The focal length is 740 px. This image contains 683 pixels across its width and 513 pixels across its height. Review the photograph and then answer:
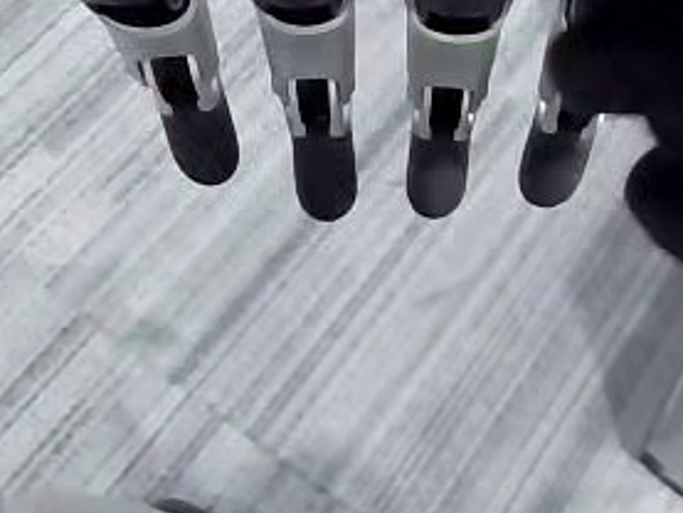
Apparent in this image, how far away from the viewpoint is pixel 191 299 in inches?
23.41

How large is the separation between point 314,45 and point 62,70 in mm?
556

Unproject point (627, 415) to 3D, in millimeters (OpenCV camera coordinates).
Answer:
(239, 133, 589)

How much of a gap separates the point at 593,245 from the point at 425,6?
0.563 metres

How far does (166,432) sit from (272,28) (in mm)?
465

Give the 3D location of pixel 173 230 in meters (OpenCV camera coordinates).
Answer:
(-0.126, -0.019, 0.613)

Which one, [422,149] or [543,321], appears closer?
[422,149]

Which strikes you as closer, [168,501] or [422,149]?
[422,149]

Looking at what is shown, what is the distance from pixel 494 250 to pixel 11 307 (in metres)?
0.368

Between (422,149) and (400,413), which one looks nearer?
(422,149)

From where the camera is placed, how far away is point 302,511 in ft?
1.792

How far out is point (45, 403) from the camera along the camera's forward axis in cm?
56.2

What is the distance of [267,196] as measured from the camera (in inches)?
24.75

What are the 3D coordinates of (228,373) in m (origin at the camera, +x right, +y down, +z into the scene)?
(-0.083, 0.088, 0.577)

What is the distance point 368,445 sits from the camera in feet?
1.856

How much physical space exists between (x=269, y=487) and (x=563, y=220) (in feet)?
1.092

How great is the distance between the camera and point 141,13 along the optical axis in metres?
0.128

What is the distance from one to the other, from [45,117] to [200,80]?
0.520 m

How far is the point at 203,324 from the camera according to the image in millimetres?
589

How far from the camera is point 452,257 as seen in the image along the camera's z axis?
623mm

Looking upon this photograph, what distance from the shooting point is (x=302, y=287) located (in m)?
0.604
